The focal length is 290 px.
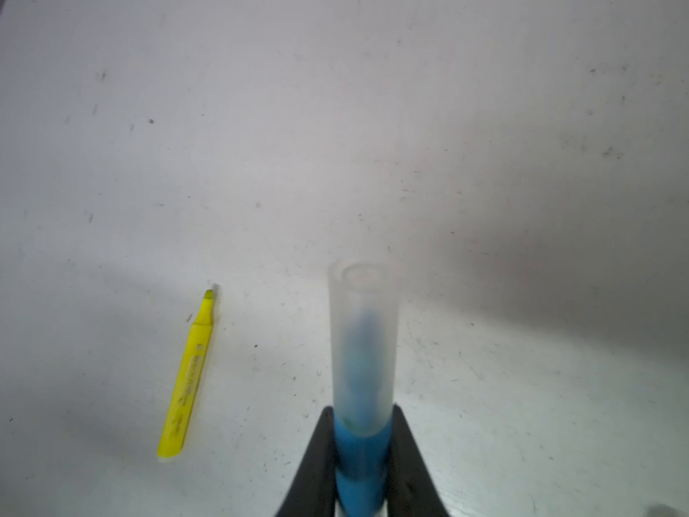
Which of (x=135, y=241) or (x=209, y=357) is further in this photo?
(x=135, y=241)

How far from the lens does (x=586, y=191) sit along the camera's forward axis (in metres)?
0.177

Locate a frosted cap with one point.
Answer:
(361,335)

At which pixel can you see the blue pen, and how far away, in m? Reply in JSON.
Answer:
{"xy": [361, 465], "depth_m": 0.069}

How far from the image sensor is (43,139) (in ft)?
1.143

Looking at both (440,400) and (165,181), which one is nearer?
(440,400)

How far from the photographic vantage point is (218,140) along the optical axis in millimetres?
273

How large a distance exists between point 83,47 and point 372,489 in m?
0.502

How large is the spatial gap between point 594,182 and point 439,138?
0.104 metres

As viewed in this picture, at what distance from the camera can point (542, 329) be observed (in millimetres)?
174

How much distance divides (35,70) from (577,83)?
0.572 metres

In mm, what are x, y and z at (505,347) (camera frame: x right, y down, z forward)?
(103, 53, 179)

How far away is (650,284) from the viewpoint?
16.1 cm

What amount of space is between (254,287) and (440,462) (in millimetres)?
176

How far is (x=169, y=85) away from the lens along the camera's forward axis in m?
0.302

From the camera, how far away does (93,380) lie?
0.276 m

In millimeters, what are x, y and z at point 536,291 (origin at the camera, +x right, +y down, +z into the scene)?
(123, 20, 178)

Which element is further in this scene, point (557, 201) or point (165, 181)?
point (165, 181)

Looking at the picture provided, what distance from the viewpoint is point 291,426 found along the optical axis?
0.215m
